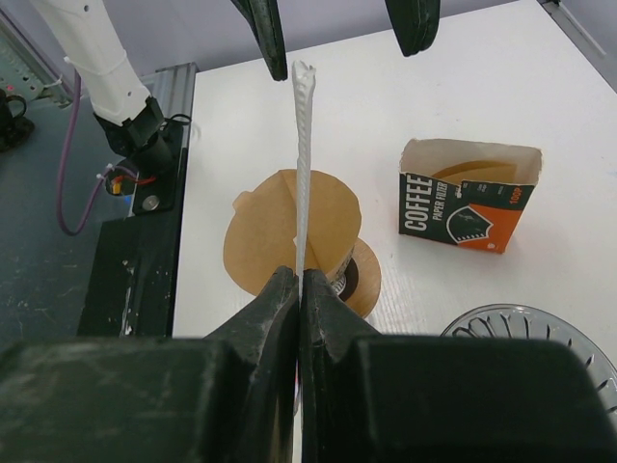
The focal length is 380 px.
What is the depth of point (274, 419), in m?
0.059
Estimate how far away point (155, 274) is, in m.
0.548
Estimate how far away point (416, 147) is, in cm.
42.9
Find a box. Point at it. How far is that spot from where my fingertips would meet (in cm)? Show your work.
Where the fingertips would meet: pixel (299, 276), depth ≈ 14.9 cm
Box: pixel (466, 192), depth ≈ 40.0 cm
Ahead = object depth − fingertip depth = 40.0 − 14.9 = 25.1 cm
Right of the fingertips ≈ 17.2 cm
Down from the fingertips ≈ -5.7 cm
Straight-line distance = √(ahead² + right² + down²) = √(25.1² + 17.2² + (-5.7)²) = 31.0 cm
